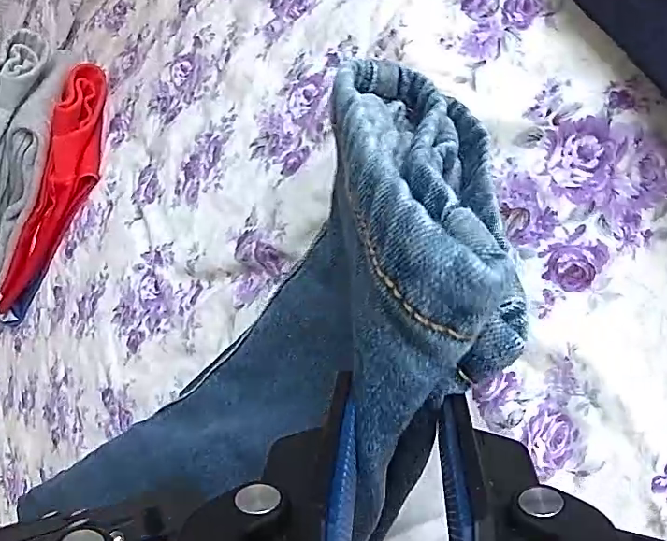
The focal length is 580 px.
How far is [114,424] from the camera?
345mm

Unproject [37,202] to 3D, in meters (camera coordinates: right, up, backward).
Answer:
(-0.277, 0.060, -0.485)

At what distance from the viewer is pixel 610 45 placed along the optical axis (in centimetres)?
17.1

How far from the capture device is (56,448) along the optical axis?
41.4 centimetres

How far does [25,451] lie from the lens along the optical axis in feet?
1.532

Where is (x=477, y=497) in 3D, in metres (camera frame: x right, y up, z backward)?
(0.021, -0.035, -0.081)

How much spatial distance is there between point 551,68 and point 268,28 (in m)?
0.206

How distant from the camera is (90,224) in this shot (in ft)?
1.478

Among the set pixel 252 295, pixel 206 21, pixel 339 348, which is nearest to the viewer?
pixel 339 348

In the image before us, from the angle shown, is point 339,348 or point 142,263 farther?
point 142,263

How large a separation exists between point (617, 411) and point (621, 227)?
0.176 ft

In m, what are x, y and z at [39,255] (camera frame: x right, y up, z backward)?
(-0.283, 0.011, -0.502)

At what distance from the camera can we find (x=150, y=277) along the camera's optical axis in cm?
35.9

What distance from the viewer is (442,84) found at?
0.715 ft

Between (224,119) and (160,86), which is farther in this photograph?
(160,86)

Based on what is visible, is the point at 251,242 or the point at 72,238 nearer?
the point at 251,242

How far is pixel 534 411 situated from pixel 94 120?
0.466 meters

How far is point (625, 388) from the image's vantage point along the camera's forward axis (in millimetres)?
142

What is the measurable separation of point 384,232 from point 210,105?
0.883 feet

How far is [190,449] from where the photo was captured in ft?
0.817

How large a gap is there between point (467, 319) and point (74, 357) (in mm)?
374

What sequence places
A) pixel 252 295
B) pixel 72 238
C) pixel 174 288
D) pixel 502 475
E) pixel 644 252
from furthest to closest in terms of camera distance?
pixel 72 238 > pixel 174 288 > pixel 252 295 > pixel 644 252 > pixel 502 475

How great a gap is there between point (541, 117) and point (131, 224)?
0.993 ft
